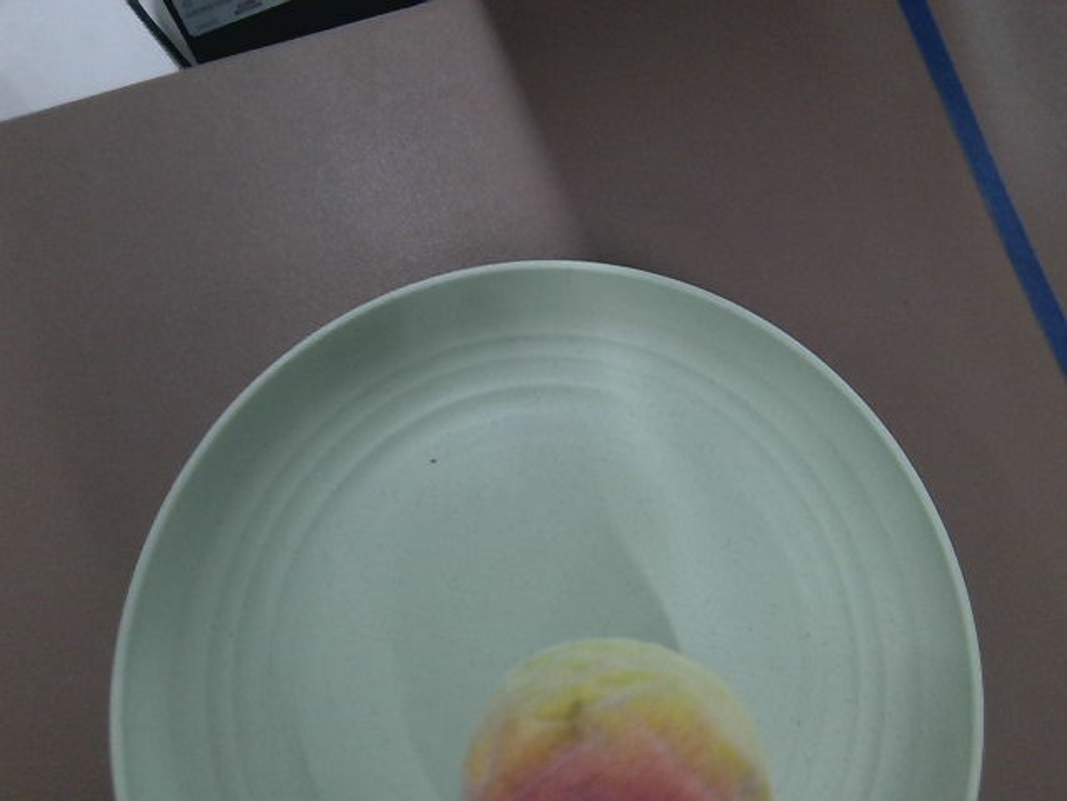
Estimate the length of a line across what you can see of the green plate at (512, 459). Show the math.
Physical size ≈ 21.6 cm
Opposite edges: (152, 531), (944, 531)
Size in the image = 944 - 152 = 792 px
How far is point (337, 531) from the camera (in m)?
0.228
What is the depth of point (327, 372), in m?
0.221
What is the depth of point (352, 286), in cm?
25.2
